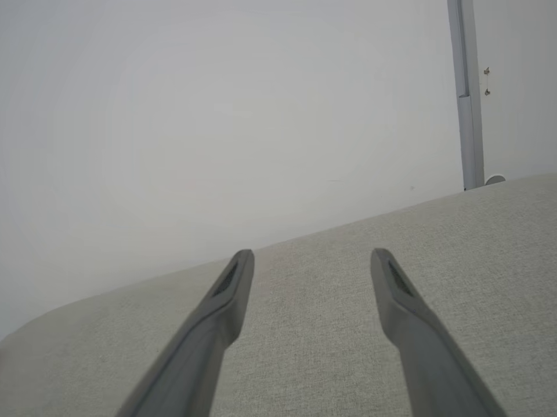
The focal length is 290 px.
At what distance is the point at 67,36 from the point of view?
485 millimetres

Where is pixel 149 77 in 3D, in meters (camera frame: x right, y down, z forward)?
(-0.219, -0.225, 0.506)

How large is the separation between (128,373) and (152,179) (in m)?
0.37

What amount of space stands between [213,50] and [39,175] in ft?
1.45

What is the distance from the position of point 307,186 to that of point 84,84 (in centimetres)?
43.4

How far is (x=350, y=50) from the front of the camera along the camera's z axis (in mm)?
462

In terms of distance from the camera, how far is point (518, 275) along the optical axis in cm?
24.1

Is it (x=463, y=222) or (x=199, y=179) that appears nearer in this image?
(x=463, y=222)

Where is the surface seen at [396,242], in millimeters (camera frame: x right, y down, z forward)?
(145, 43, 341)

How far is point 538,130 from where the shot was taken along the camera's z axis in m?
0.53

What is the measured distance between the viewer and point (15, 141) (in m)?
0.58

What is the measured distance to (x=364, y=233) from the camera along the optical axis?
0.39 metres

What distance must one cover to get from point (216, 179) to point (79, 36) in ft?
1.05

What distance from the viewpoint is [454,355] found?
0.196 ft

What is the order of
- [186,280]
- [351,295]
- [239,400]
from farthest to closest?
[186,280] > [351,295] > [239,400]

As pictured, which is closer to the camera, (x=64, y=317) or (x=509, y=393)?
(x=509, y=393)

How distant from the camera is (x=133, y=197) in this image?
2.027 ft

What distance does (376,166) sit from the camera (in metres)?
0.54

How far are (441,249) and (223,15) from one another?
0.47 meters

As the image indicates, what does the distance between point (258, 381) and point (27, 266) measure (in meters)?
0.75

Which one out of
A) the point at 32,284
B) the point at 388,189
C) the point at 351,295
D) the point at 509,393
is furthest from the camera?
the point at 32,284

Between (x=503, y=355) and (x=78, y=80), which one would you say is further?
(x=78, y=80)

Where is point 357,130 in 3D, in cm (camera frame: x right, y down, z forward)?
(14.5, -14.4, 51.8)
